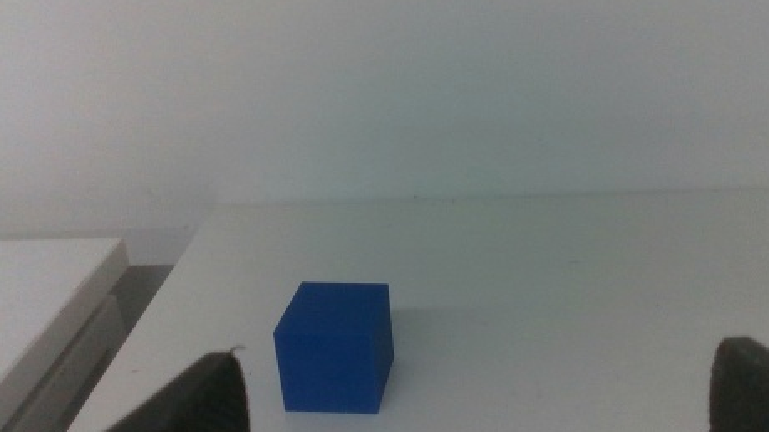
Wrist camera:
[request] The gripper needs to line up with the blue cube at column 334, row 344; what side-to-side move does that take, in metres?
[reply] 0.065 metres to the left
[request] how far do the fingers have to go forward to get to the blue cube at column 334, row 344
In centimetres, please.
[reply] around 23.2 centimetres
